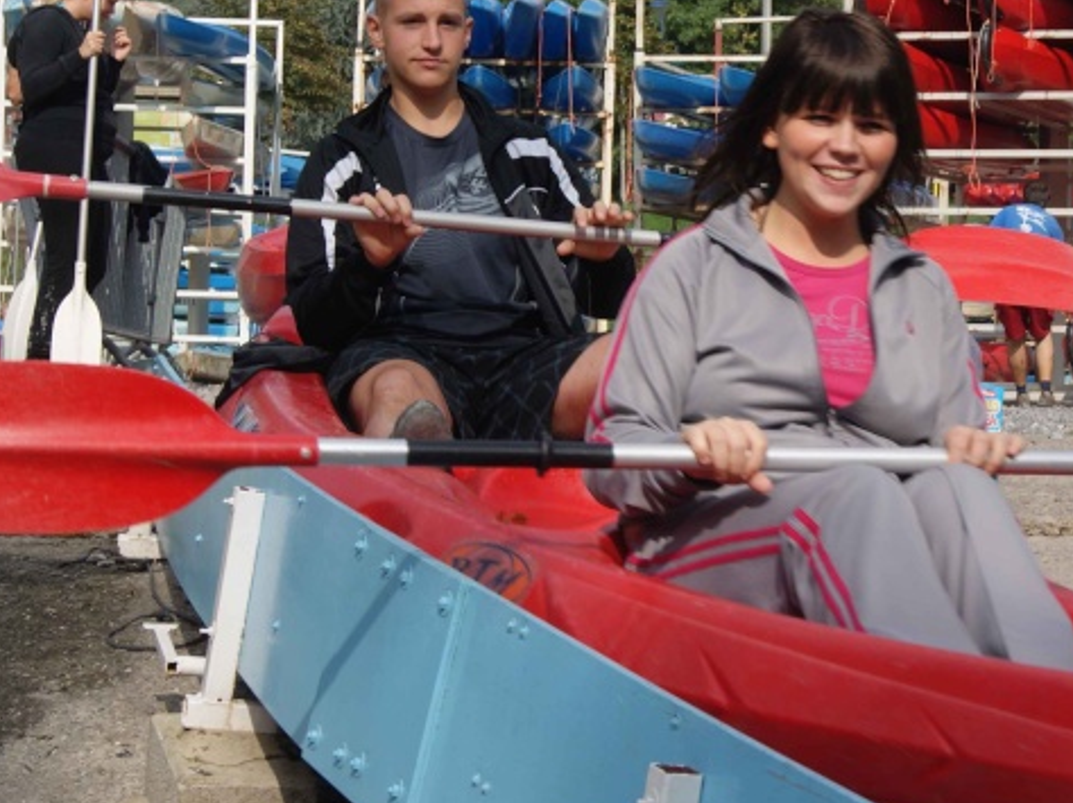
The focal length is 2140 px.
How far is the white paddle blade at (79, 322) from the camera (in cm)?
740.2
